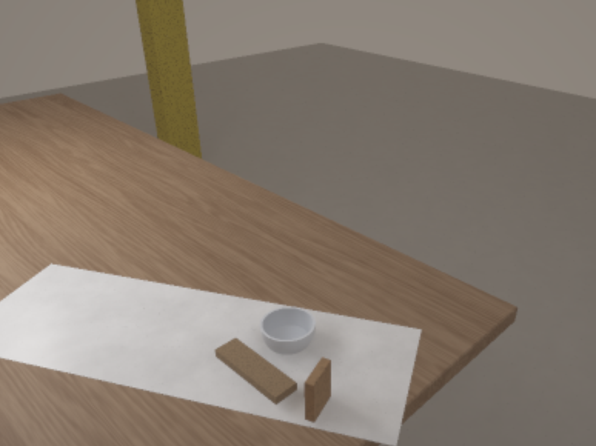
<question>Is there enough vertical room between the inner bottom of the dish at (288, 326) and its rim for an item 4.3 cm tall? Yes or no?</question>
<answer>No.</answer>
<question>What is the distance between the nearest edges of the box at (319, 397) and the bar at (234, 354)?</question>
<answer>Roughly 2.9 cm.</answer>
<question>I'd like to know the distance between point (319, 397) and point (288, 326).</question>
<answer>Roughly 16.2 cm.</answer>
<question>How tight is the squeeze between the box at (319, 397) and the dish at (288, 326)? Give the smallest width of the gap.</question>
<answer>Roughly 7.1 cm.</answer>
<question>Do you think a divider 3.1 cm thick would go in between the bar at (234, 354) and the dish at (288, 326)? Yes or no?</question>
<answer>No.</answer>
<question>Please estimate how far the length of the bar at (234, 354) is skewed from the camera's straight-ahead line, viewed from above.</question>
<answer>Roughly 42°.</answer>
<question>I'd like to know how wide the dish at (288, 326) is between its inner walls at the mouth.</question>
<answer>Roughly 6.6 cm.</answer>
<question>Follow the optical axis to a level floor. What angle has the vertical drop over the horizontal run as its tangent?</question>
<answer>Roughly 28°.</answer>
